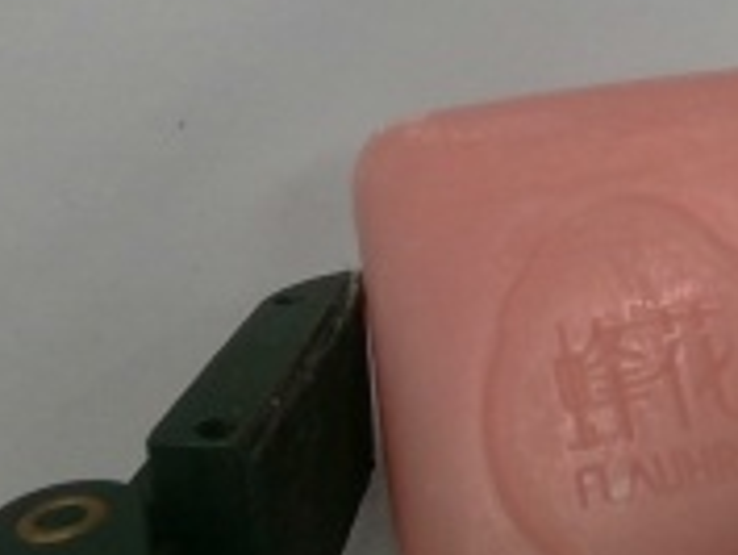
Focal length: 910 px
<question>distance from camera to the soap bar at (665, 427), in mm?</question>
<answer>Roughly 78 mm from the viewpoint.</answer>
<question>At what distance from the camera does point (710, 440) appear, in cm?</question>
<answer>Roughly 7.7 cm.</answer>
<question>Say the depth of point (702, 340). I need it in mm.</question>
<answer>Looks like 81 mm.</answer>
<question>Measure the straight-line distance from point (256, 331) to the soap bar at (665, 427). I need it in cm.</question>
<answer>That's roughly 3.8 cm.</answer>
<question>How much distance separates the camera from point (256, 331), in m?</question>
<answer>The depth is 0.084 m.</answer>
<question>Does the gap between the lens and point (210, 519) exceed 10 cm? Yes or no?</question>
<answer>No</answer>
